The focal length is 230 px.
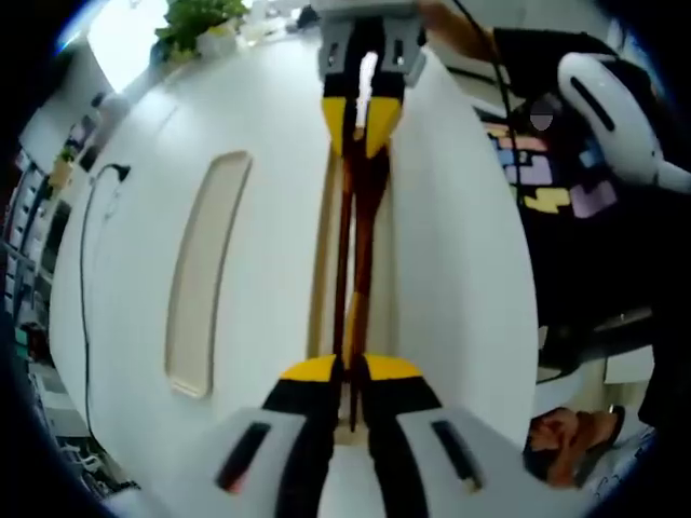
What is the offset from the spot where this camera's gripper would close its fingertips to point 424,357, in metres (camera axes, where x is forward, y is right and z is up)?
(0.007, 0.050, -0.016)

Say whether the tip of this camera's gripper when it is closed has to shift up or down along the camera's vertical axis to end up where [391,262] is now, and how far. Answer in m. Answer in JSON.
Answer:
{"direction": "up", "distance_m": 0.045}

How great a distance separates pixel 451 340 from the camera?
0.13 meters

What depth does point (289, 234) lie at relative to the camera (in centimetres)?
16.8

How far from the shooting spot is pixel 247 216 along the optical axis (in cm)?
17.7

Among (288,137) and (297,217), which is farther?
(288,137)

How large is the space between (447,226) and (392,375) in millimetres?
122

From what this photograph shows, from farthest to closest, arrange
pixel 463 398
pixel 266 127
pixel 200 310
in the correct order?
1. pixel 266 127
2. pixel 200 310
3. pixel 463 398

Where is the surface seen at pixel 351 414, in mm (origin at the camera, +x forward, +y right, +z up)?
(116, -1, -100)

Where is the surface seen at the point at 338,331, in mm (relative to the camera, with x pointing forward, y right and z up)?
(138, -9, -49)

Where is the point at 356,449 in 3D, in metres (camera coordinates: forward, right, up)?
(0.102, 0.003, -0.121)

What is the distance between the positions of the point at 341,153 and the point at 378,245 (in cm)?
7.1

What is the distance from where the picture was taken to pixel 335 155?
0.624 feet

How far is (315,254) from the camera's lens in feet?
0.51

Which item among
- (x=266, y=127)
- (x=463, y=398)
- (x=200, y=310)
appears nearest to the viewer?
(x=463, y=398)

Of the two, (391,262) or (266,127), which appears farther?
(266,127)

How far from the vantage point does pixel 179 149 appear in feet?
0.77

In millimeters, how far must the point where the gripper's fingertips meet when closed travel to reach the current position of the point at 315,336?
26

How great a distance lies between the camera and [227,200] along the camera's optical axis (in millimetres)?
185

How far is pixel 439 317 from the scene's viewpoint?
140 millimetres

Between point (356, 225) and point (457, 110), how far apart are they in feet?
0.69

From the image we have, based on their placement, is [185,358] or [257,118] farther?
[257,118]

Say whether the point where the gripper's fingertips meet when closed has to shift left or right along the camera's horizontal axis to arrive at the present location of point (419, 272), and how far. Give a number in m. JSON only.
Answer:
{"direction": "right", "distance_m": 0.049}

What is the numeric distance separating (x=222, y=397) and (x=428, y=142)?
0.29 meters

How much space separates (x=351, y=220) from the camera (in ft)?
0.55

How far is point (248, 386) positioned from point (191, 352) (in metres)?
0.06

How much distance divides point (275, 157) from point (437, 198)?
0.16 meters
